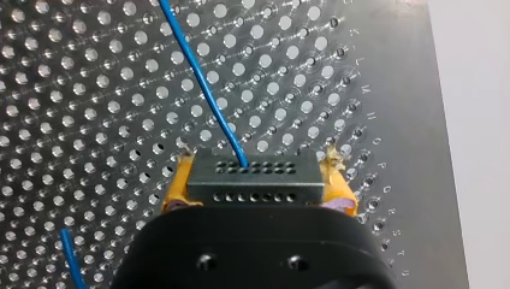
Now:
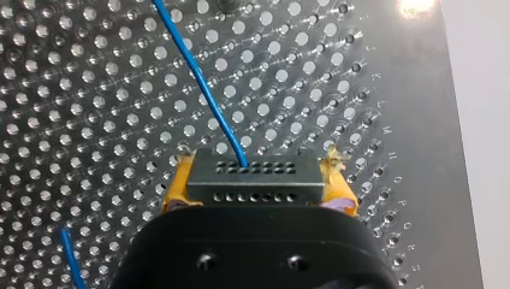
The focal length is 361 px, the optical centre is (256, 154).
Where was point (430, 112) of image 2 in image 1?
[414, 98]
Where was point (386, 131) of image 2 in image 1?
[371, 117]
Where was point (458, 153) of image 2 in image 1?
[443, 139]
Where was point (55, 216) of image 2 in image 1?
[38, 206]
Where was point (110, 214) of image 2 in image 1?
[93, 204]
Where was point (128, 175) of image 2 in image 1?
[110, 164]
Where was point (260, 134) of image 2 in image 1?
[244, 121]
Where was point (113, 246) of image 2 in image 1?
[98, 235]
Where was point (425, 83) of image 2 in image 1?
[409, 68]
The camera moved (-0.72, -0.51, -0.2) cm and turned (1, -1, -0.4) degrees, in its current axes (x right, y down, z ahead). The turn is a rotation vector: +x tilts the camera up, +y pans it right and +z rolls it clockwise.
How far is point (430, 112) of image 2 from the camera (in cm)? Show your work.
Match in image 1: (414, 98)
Lens distortion: small
With the camera's turn undone = (414, 98) rotated by (-1, 1, 0.4) degrees = (422, 105)
Parallax in x = 422 - 430 = -8 px, too small to triangulate
Depth ~ 27.5 cm
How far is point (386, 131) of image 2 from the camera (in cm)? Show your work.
Match in image 1: (371, 117)
Lens distortion: small
With the camera's turn undone = (371, 117) rotated by (-1, 1, 0.4) degrees = (378, 124)
Parallax in x = 378 - 386 = -8 px, too small to triangulate
Depth ~ 27.6 cm
